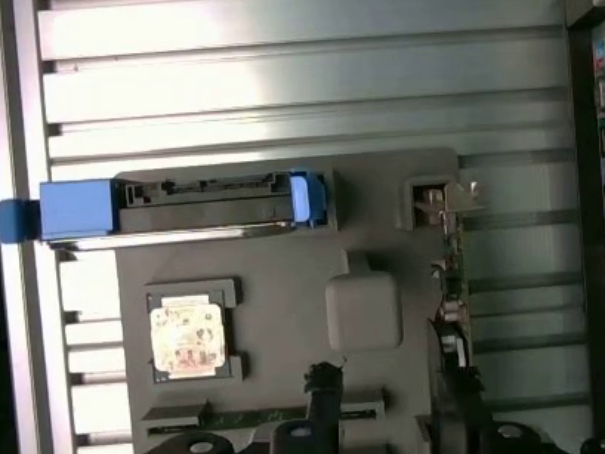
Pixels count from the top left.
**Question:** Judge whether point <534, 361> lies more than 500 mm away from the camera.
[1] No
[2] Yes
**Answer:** 1

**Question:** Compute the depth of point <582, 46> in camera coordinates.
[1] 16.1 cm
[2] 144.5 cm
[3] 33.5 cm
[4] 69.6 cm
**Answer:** 3

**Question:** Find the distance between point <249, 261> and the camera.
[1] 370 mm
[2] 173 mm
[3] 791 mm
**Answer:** 1

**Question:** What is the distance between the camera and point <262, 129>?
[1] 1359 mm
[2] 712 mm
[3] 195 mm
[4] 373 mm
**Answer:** 4

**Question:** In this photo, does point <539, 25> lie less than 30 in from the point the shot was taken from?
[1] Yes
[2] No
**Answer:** 1

